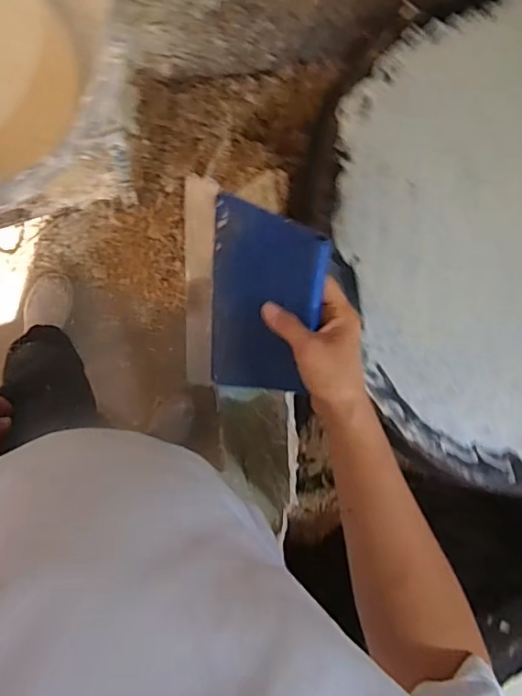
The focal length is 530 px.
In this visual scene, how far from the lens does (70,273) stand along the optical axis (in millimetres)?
1186

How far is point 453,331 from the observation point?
0.599 meters

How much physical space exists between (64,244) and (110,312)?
0.188m

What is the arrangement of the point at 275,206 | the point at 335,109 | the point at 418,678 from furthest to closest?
the point at 275,206
the point at 335,109
the point at 418,678

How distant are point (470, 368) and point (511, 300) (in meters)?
0.092

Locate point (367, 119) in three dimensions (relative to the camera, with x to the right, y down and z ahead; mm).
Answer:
(117, -255, 556)

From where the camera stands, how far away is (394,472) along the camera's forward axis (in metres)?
0.404

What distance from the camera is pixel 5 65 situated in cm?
67.0

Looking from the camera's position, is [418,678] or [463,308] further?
[463,308]

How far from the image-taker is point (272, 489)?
868 millimetres

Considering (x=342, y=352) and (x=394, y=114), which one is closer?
(x=342, y=352)

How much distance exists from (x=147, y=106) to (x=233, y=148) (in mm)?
246

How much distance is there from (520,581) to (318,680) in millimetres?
519

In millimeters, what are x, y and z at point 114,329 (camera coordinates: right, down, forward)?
(-348, -55, 1260)

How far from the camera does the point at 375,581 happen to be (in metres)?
0.393

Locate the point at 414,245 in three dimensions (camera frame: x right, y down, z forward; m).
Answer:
(0.170, -0.118, 0.576)

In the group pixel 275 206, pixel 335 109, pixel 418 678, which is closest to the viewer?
pixel 418 678

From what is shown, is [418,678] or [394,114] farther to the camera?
[394,114]

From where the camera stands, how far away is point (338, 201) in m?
0.555

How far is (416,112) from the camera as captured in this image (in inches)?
22.61

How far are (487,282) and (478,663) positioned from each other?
1.264 ft

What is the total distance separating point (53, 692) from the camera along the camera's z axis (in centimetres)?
19.6

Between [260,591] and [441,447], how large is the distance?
0.380 meters
